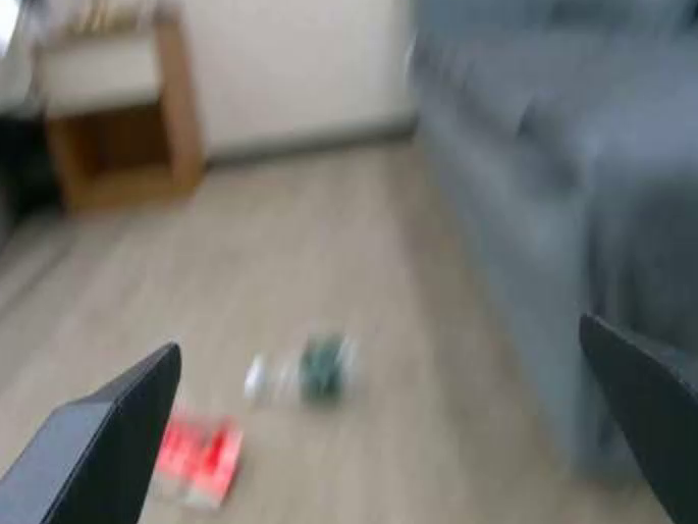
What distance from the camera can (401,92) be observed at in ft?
6.318

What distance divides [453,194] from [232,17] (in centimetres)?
120.0

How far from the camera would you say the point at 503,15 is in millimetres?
1668

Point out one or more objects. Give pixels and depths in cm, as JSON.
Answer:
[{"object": "packet", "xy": [201, 457], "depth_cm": 67.3}, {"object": "bottle", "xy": [308, 370], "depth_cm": 75.0}]

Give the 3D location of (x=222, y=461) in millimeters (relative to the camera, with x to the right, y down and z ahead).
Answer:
(-170, 201, 664)

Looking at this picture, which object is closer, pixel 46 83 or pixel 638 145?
pixel 638 145

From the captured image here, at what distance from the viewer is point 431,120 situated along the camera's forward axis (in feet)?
3.845

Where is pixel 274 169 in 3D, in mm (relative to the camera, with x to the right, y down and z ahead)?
(-277, -256, 1877)

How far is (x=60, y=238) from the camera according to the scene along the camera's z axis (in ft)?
5.091

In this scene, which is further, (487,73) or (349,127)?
(349,127)

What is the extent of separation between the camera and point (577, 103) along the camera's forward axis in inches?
22.83

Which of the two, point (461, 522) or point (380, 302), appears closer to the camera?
point (461, 522)

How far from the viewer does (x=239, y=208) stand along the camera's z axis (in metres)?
1.562

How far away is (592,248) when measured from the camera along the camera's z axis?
0.443 metres

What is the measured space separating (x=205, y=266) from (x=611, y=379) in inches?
47.46

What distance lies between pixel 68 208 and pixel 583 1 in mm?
1725

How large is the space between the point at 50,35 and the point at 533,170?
153.2cm

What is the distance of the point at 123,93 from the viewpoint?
1.567m
